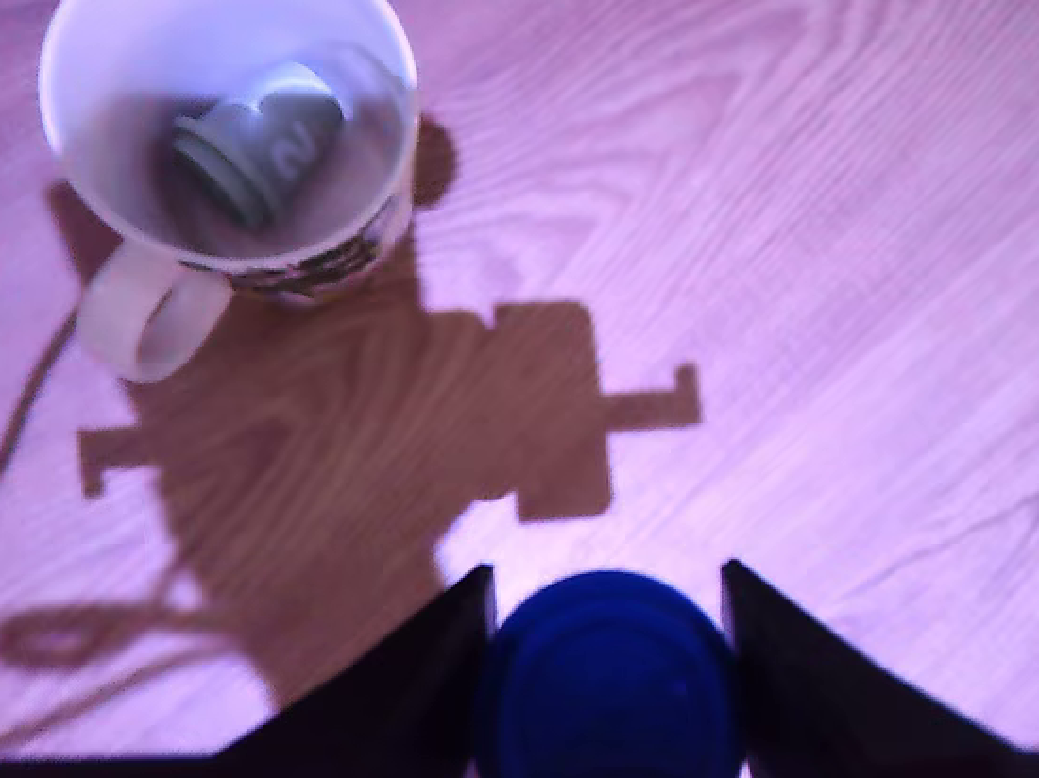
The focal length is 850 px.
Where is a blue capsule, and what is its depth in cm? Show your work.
Position in the image: (605, 703)
Edges: (475, 708), (737, 708)
Span in pixels = 737 - 475 = 262 px
Physical span ≈ 3.1 cm
Distance from the camera = focal length * physical span / span in pixels = 850 * 3.1 / 262 = 10.1 cm
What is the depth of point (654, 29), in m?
0.292
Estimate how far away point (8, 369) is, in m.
0.255
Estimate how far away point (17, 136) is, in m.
0.261
